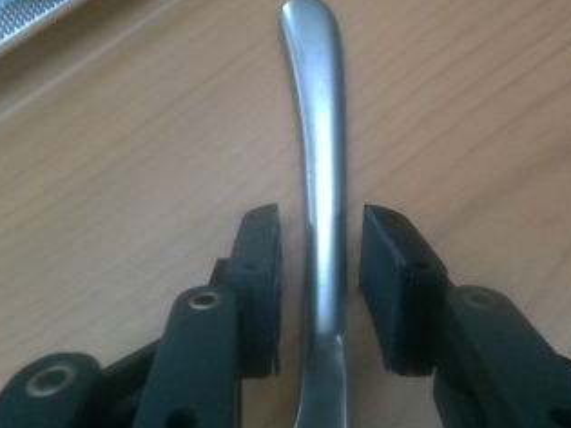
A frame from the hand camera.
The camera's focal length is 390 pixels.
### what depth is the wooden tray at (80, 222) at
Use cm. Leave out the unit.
11.3

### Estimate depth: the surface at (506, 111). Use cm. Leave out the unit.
12.8

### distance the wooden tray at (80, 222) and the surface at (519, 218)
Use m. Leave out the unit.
0.131

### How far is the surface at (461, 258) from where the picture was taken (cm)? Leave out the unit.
11.7

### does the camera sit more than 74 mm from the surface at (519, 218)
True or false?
true

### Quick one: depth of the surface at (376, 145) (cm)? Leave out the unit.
12.3

